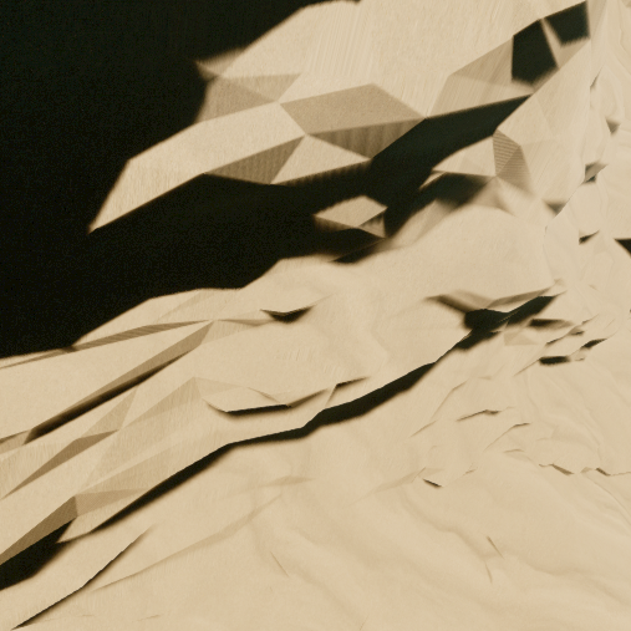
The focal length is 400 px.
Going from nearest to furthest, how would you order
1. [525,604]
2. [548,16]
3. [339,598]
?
[548,16], [339,598], [525,604]

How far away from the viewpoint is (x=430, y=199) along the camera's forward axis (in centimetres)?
528

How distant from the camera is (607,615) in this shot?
31.4 feet

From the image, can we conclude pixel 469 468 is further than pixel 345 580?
Yes

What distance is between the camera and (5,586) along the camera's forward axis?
5.15 meters

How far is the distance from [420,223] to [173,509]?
5.88 metres

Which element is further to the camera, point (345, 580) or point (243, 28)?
point (345, 580)

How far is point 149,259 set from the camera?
4.20 m

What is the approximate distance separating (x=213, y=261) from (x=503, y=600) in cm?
1095

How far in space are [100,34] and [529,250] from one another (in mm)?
5866

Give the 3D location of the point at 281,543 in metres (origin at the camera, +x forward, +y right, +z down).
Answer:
(7.71, -0.66, 4.46)

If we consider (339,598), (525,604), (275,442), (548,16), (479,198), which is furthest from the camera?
(525,604)

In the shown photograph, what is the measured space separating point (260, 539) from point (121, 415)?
449 cm

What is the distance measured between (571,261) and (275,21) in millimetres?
6989

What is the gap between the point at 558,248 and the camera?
7.54 metres

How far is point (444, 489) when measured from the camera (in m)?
10.3

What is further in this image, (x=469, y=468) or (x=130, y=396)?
(x=469, y=468)

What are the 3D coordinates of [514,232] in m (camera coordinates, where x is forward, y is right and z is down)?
(5.79, 2.85, -1.19)

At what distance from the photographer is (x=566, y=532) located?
10433 mm

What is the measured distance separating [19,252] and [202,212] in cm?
157

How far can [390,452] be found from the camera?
8.71 metres

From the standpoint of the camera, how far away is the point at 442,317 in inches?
252

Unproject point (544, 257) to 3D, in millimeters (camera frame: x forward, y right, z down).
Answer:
(6848, 3883, -986)
